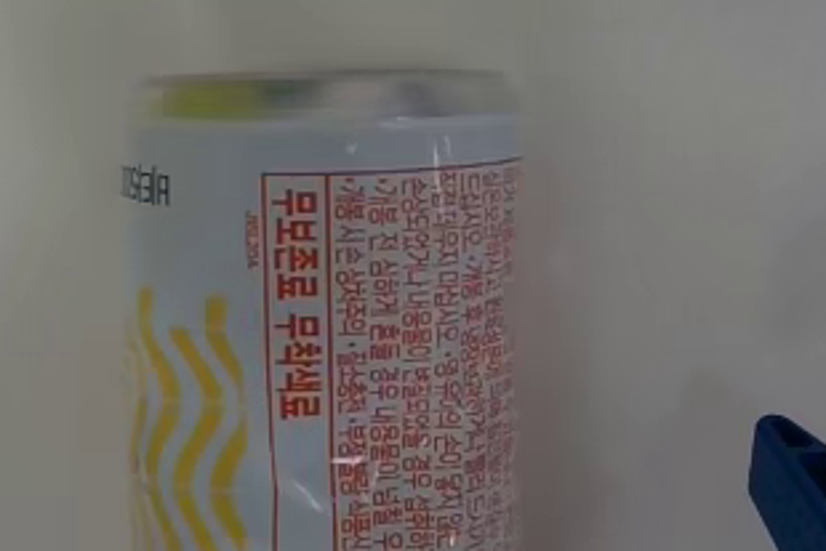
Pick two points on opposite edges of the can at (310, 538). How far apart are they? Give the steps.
Real size ≈ 4.7 cm
Edges: (134, 540), (515, 536)
Size in the image = √((515 − 134)² + (540 − 536)²) = 381 px
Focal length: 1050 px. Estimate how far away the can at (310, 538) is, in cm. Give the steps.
Distance = focal length × real size / size in the image = 1050 × 4.7 / 381 = 13.0 cm
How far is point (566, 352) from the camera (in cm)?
15.7
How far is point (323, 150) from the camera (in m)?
0.113
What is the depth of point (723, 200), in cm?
15.1
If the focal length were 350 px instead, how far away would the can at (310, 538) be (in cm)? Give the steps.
Distance = focal length × real size / size in the image = 350 × 4.7 / 381 = 4.3 cm
